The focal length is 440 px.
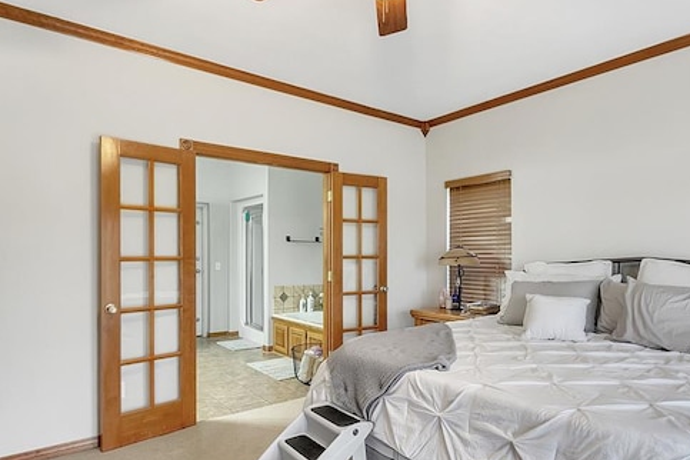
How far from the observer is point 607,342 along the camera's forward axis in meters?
2.53

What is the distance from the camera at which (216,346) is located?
623cm

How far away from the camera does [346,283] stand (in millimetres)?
4412

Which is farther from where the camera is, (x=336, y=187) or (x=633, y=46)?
(x=336, y=187)

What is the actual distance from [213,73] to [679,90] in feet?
11.2

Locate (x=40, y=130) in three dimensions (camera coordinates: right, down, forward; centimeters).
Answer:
(-191, -62, 290)

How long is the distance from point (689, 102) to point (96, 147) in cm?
404

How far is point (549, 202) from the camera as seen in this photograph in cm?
377

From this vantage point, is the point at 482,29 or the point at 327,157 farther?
the point at 327,157

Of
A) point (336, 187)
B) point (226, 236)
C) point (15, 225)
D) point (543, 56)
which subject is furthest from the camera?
point (226, 236)

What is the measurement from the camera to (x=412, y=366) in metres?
2.06

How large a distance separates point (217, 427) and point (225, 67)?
2.80 meters

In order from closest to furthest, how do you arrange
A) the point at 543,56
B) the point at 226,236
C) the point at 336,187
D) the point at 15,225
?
the point at 15,225
the point at 543,56
the point at 336,187
the point at 226,236

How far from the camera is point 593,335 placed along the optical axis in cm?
274

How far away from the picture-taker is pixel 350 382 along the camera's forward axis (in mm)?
2306

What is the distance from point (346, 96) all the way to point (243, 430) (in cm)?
303

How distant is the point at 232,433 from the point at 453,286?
2.67 metres

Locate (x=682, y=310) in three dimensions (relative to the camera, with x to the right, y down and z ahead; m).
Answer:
(1.86, 0.45, 2.30)

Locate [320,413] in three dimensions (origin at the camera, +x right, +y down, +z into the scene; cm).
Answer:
(-12, 94, 218)

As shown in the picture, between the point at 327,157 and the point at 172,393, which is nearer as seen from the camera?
the point at 172,393

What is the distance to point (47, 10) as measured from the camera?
9.39 ft

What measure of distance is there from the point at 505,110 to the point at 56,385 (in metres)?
4.20

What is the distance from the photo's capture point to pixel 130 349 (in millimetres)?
3115
